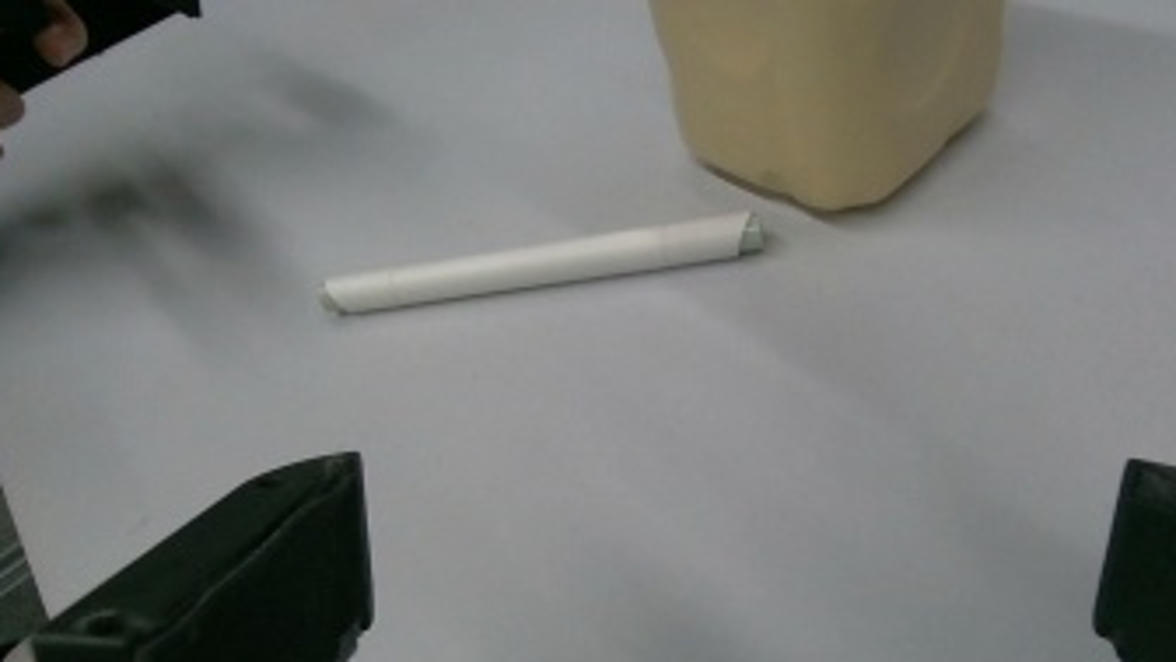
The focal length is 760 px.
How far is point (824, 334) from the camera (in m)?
0.203
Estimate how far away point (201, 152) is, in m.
0.358
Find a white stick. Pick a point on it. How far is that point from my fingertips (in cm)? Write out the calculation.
Where the fingertips would meet: at (713, 465), depth ≈ 11.2 cm
White stick: at (701, 239), depth ≈ 22.3 cm
Ahead = object depth - fingertip depth = 22.3 - 11.2 = 11.1 cm
Right of the fingertips ≈ 0.5 cm
Down from the fingertips ≈ -5.9 cm
Straight-line distance = √(ahead² + right² + down²) = √(11.1² + 0.5² + (-5.9)²) = 12.6 cm
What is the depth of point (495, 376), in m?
0.223
